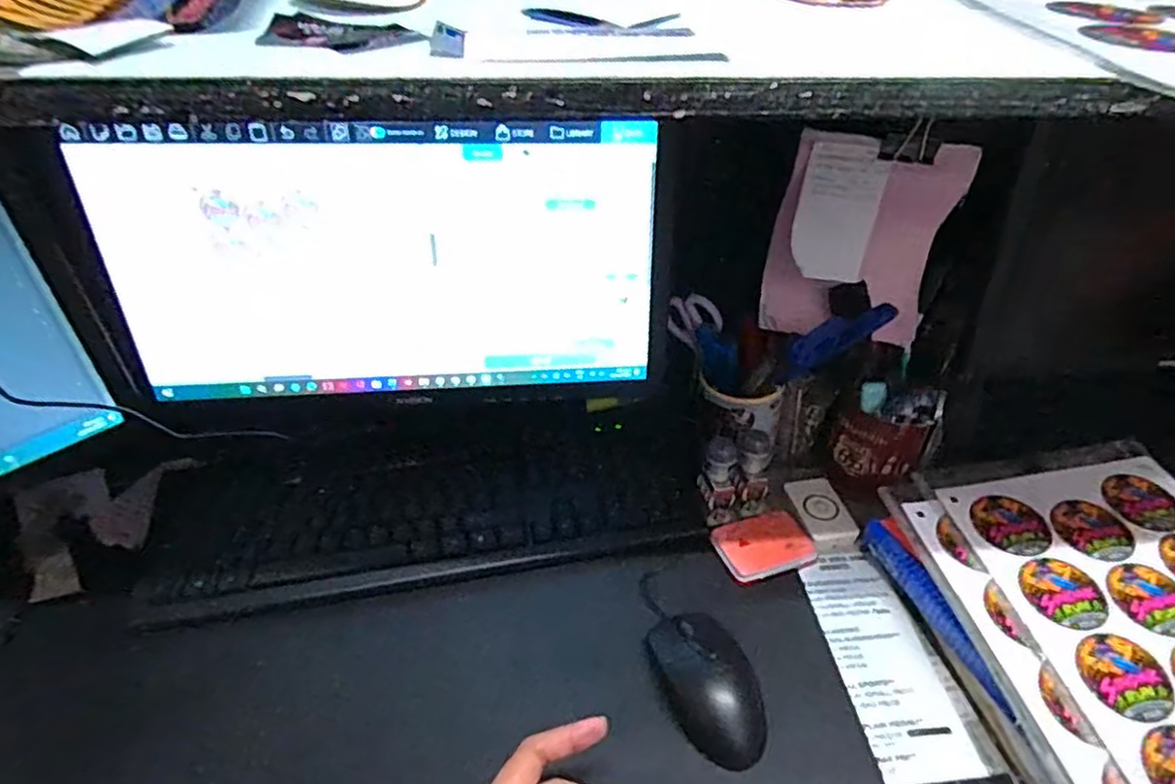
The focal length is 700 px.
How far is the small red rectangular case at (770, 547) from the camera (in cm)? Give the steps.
Endpoints: (720, 559), (806, 533)
True size ≈ 7.8 cm
Size in the image = √((806 - 720)² + (559 - 533)²) = 90 px
Distance = focal length · true size / size in the image = 700 · 7.8 / 90 = 60.7 cm
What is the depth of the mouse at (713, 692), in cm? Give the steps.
Endpoints: (670, 614), (744, 771)
True size ≈ 12.2 cm
Size in the image = √((744 - 670)² + (771 - 614)²) = 174 px
Distance = focal length · true size / size in the image = 700 · 12.2 / 174 = 49.1 cm
